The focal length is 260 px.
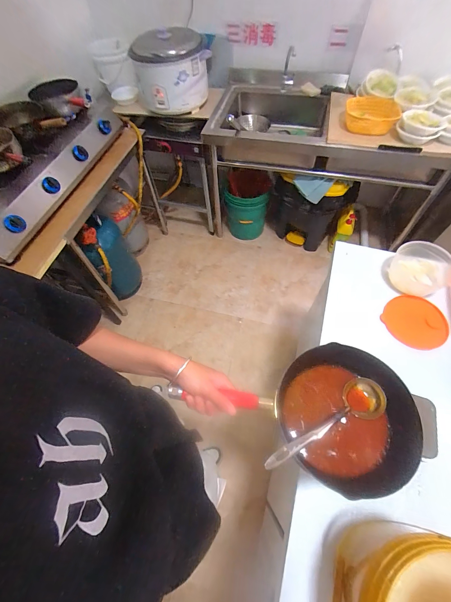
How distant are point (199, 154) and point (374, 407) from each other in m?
1.42

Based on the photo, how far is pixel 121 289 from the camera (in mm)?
1524

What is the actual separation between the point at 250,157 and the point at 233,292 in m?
0.77

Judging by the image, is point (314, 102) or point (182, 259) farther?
point (182, 259)

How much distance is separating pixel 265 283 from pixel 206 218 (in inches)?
25.16

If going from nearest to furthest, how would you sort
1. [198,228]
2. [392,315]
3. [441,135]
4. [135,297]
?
[392,315], [441,135], [135,297], [198,228]

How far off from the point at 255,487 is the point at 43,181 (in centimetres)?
155.6

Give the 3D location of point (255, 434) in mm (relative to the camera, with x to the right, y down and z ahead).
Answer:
(151, 665, 1282)

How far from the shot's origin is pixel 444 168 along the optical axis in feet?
3.60

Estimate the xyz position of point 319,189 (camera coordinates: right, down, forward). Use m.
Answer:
(0.499, -0.592, 1.360)

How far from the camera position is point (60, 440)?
23.1 centimetres

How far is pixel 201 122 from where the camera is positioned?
133.0 cm

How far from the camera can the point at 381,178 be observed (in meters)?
1.25

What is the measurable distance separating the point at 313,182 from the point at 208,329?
0.99 metres

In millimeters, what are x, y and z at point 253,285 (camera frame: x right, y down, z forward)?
(183, -105, 1697)

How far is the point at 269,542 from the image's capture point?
102.5 cm

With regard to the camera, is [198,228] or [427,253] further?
[198,228]

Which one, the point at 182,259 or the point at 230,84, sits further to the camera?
the point at 182,259

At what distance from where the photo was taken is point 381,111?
114.8 centimetres

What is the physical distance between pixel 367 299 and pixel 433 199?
959 mm

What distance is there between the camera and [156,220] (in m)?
1.89

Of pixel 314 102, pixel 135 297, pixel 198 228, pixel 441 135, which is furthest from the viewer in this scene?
pixel 198 228

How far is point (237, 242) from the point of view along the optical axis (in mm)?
1889
